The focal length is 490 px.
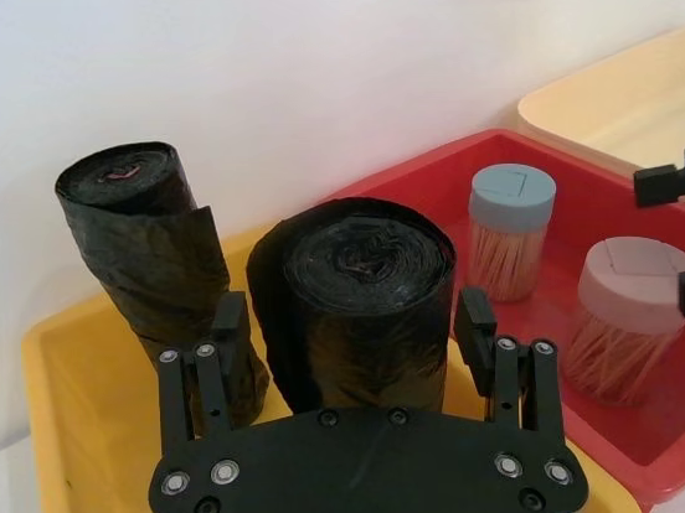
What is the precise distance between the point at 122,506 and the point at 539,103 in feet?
1.40

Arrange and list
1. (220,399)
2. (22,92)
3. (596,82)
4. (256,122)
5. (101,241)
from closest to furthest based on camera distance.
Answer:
(220,399), (101,241), (22,92), (256,122), (596,82)

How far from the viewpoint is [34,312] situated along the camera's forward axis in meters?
0.26

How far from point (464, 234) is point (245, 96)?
0.694 ft

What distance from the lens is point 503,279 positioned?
321 mm

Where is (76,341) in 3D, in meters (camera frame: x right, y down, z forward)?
(-0.148, 0.047, 0.269)

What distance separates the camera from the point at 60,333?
263 mm

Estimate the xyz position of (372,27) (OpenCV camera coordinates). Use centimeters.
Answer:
(1.9, -14.4, 30.5)

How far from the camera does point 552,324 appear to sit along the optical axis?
0.32 meters

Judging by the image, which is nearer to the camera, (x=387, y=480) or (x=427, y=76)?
(x=387, y=480)

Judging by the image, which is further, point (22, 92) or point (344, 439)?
point (22, 92)

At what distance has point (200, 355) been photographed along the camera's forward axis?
0.485 ft

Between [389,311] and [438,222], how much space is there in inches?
11.62

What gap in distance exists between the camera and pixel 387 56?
1.056 feet

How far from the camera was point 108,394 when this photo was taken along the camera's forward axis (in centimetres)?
29.3

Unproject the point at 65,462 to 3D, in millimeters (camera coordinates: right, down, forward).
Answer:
(-118, 88, 205)

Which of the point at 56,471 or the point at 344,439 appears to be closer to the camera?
the point at 344,439

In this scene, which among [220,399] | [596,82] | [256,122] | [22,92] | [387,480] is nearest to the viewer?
[387,480]

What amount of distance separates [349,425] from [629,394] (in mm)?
206

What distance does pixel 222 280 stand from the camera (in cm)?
20.7

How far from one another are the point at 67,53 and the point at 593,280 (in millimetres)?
262

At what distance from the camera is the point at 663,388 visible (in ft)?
0.89

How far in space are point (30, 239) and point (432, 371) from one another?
0.674 ft
